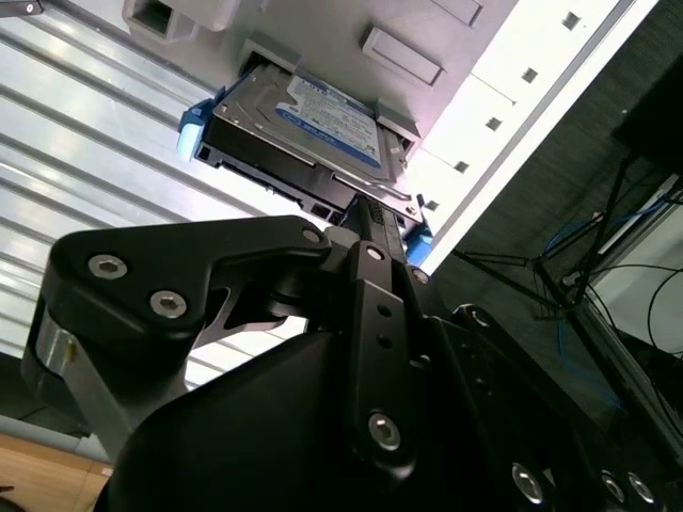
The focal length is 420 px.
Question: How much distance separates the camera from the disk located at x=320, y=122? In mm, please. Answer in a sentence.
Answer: From the viewpoint of this photo, the disk located at x=320, y=122 is 217 millimetres away.

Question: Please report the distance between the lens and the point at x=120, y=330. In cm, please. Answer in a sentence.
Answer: Seen from the camera, the point at x=120, y=330 lies at a depth of 6.9 centimetres.

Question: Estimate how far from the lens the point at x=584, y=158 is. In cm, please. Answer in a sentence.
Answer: The camera sees the point at x=584, y=158 at a depth of 115.2 centimetres.

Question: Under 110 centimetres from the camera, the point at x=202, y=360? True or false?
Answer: true

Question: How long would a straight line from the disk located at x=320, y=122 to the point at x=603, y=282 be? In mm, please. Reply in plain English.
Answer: Straight-line distance, the disk located at x=320, y=122 to the point at x=603, y=282: 1275 millimetres.

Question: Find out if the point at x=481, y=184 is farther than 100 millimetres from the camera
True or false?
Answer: true

